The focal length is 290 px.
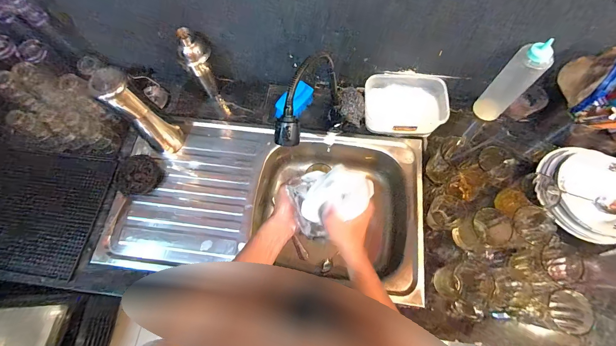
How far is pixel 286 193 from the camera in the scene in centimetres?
54.5

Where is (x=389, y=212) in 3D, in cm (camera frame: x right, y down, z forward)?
(22.4, 10.8, 80.9)

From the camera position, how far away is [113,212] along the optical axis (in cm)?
70.1

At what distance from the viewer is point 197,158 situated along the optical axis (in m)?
0.783

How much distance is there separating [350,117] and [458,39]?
0.951 ft

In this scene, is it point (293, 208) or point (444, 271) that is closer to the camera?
point (293, 208)

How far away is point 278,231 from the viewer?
20.79 inches

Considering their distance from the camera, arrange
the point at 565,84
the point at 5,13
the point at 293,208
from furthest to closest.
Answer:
1. the point at 5,13
2. the point at 565,84
3. the point at 293,208

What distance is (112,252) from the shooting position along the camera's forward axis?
674 mm

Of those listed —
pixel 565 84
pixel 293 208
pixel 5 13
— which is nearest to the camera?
pixel 293 208

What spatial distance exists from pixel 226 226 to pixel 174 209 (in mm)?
142

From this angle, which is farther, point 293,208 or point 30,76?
point 30,76

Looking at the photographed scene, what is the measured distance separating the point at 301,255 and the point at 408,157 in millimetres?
381

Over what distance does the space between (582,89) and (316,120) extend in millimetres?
574

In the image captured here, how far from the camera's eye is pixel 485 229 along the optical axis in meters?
0.646

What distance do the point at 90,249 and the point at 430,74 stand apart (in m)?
0.917

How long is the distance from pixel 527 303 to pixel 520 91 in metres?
0.459

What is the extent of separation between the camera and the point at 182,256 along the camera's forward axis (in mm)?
696

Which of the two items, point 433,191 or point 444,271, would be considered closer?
point 444,271

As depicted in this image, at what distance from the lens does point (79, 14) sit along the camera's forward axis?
2.247 feet

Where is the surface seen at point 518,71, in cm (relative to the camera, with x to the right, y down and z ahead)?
(46.1, -22.3, 64.1)

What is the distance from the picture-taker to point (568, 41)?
0.591 meters

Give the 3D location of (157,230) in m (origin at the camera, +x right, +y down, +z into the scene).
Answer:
(-0.358, 0.137, 0.697)
